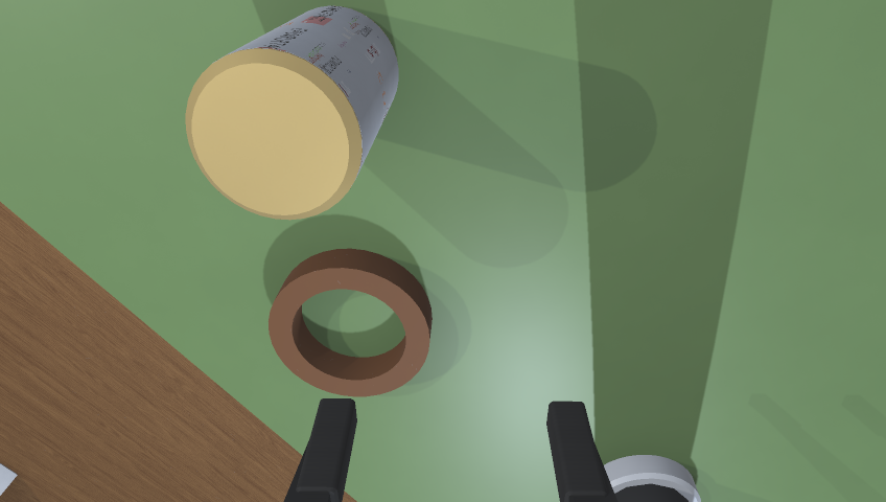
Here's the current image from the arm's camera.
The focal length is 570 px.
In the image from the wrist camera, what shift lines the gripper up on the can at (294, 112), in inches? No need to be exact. 2 inches left; 1 inch up
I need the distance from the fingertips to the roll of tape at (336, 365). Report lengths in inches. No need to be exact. 12 inches
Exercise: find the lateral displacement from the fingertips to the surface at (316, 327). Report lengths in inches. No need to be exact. 4 inches left
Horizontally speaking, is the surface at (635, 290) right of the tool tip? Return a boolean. True
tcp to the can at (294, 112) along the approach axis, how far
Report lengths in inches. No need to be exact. 4 inches
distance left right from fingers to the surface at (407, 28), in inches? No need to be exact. 1 inch left
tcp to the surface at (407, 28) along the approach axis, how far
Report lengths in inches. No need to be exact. 9 inches
